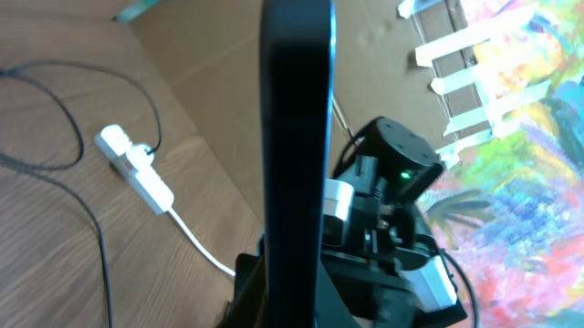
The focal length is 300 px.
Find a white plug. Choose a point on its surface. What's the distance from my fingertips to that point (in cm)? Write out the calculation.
Where the fingertips would meet: pixel (290, 269), depth ≈ 9.5 cm
White plug: pixel (129, 156), depth ≈ 57.6 cm
Forward = object depth − fingertip depth = 57.6 − 9.5 = 48.1 cm
Right of the fingertips ≈ -31.9 cm
Down from the fingertips ≈ -5.1 cm
Straight-line distance = √(forward² + right² + down²) = √(48.1² + (-31.9)² + (-5.1)²) = 57.9 cm
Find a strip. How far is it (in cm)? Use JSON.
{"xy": [512, 19], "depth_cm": 84.1}
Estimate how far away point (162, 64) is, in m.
0.908
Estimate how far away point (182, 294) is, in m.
0.611
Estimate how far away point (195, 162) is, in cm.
88.4
